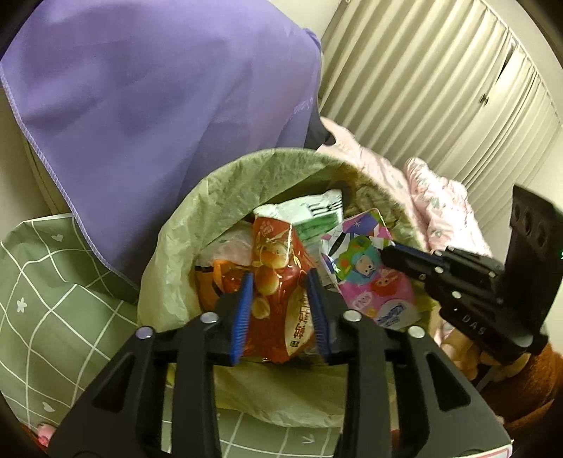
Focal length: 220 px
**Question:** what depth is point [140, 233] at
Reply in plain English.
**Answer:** Measured from the camera, point [140, 233] is 14.7 cm away.

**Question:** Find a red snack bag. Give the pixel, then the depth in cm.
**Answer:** [278, 282], 12.2 cm

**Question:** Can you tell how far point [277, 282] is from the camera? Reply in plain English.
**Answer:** Point [277, 282] lies at roughly 12.2 cm from the camera.

